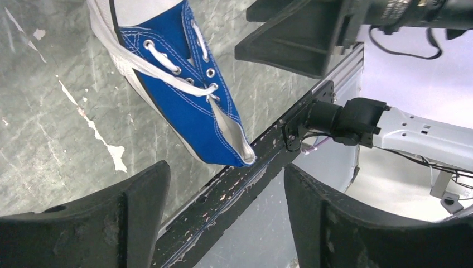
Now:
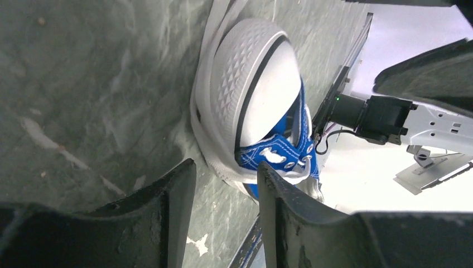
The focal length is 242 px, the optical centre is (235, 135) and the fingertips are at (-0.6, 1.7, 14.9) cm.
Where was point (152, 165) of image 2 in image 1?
[53, 27]
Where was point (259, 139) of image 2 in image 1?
[134, 24]
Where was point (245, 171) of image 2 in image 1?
[127, 52]
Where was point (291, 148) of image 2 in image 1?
[185, 61]
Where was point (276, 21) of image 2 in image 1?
out of view
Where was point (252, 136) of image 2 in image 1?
[125, 17]
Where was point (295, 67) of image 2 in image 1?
out of view
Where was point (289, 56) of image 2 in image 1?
out of view
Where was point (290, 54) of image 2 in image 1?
out of view
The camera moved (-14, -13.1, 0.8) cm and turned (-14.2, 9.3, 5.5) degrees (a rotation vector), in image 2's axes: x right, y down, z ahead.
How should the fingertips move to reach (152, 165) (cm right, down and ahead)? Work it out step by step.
Same point in image 1: (53, 27)
Lens distortion: small
Corrected for the turn = (53, 27) rotated by (14.2, -9.3, -5.5) degrees = (-77, -57)
Parallax in x = -77 - 152 = -229 px
Pixels from centre = -77 - 235 = -312 px
Depth = (focal length * move right - pixels from centre * move ahead) / parallax = (242 * (-14) - (-312) * 0.8) / (-229) = (-3388 - (-249.6)) / (-229) = -3138.4 / (-229) = 13.7 cm
Right of the camera = (x - centre x) * depth / focal length = (152 - 235) * 13.7 / 242 = -4.7 cm
Down from the camera = (y - centre y) * depth / focal length = (165 - 135) * 13.7 / 242 = 1.7 cm
Offset = (right, down, depth) - fingertips = (-4.7, 1.7, 13.7) - (-0.6, 1.7, 14.9) = (-4.1, 0.0, -1.2) cm
Would closing now pinch that exact spot? maybe
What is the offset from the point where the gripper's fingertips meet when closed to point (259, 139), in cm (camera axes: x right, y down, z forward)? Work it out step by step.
Same point in image 1: (134, 24)
Lens distortion: small
Corrected for the turn = (134, 24) rotated by (14.2, -9.3, -5.5) degrees = (44, -61)
Parallax in x = 44 - 259 = -215 px
Pixels from centre = 44 - 235 = -191 px
Depth = (focal length * move right - pixels from centre * move ahead) / parallax = (242 * (-14) - (-191) * 0.8) / (-215) = (-3388 - (-152.8)) / (-215) = -3235.2 / (-215) = 15.0 cm
Right of the camera = (x - centre x) * depth / focal length = (259 - 235) * 15.0 / 242 = 1.5 cm
Down from the camera = (y - centre y) * depth / focal length = (139 - 135) * 15.0 / 242 = 0.2 cm
Offset = (right, down, depth) - fingertips = (1.5, 0.2, 15.0) - (-0.6, 1.7, 14.9) = (2.1, -1.5, 0.1) cm
Would closing now pinch that exact spot? maybe
